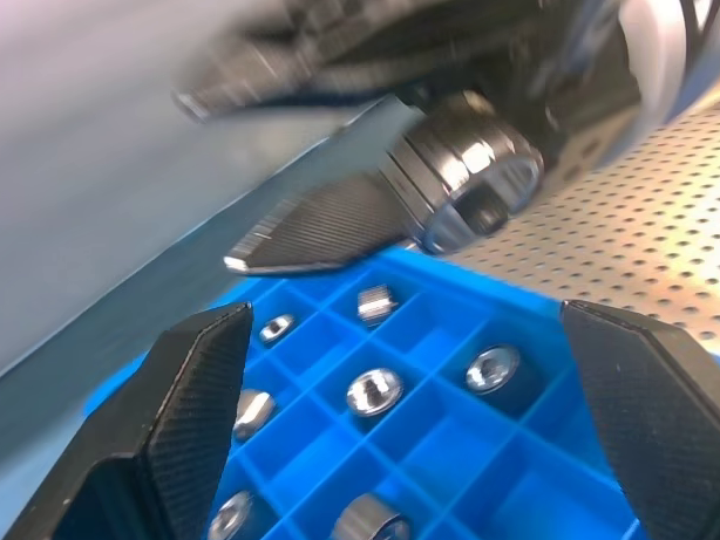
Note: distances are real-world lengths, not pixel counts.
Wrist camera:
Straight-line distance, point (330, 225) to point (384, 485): 0.171 metres.
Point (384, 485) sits 0.239 metres from the camera.
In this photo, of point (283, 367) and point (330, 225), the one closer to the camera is point (330, 225).
